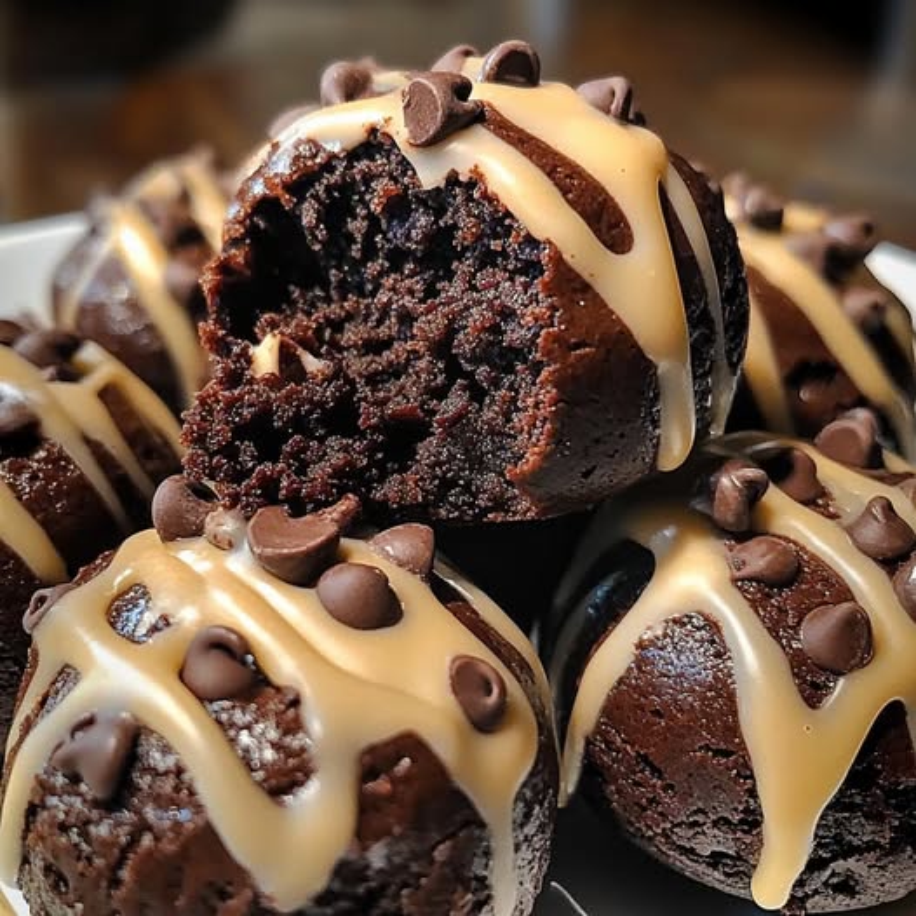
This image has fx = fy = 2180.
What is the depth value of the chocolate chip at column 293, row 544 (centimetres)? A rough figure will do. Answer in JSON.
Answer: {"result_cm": 22}
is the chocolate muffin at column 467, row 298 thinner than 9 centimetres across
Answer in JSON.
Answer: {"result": true}
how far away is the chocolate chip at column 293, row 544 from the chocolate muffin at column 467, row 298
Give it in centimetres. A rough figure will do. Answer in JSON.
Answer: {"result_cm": 3}
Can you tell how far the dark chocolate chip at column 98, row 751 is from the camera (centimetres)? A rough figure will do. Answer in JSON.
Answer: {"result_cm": 21}
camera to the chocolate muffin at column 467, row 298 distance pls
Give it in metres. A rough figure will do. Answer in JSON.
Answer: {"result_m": 0.23}
